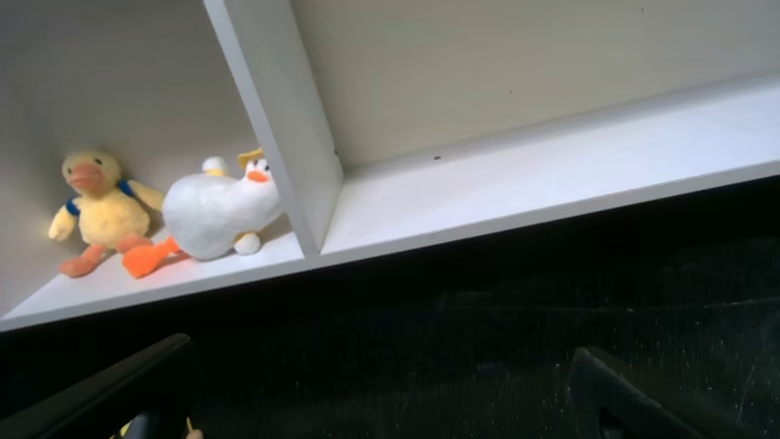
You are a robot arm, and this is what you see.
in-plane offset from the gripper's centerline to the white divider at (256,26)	0.10 metres to the left / 0.06 metres up.
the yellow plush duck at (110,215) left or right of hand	Left.
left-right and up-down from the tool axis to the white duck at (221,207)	0.14 metres to the left / 0.07 metres down.
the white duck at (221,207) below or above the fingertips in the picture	Above.
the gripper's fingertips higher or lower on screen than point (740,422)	Higher.
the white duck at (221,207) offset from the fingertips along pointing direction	0.23 metres.
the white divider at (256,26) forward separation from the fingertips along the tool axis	0.25 metres.
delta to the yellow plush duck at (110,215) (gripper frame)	0.30 metres to the left / 0.11 metres down / 0.29 metres forward.
